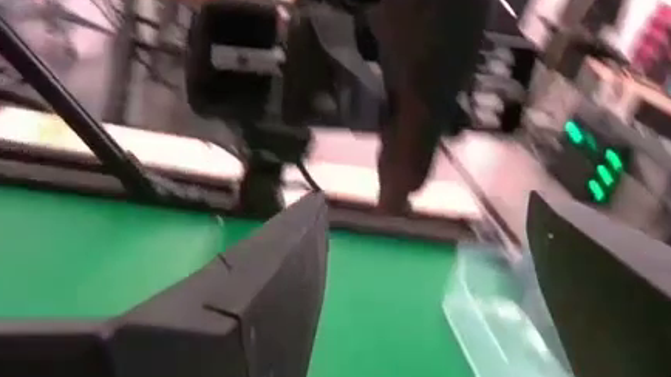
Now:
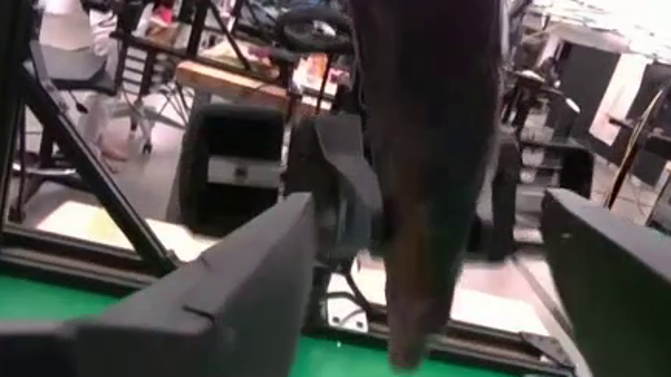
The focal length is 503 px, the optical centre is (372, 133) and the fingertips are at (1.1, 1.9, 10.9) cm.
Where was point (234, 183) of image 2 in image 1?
[237, 69]
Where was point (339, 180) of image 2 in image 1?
[338, 70]
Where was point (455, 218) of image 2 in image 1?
[443, 110]
